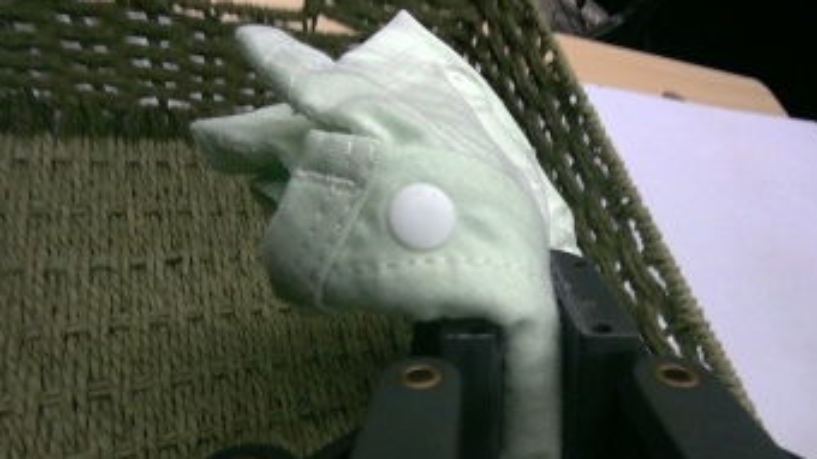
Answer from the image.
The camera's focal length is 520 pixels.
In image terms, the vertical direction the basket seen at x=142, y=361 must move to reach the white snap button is up.
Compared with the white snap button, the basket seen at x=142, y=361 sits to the left in the photo.
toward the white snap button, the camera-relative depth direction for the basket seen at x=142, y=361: closer
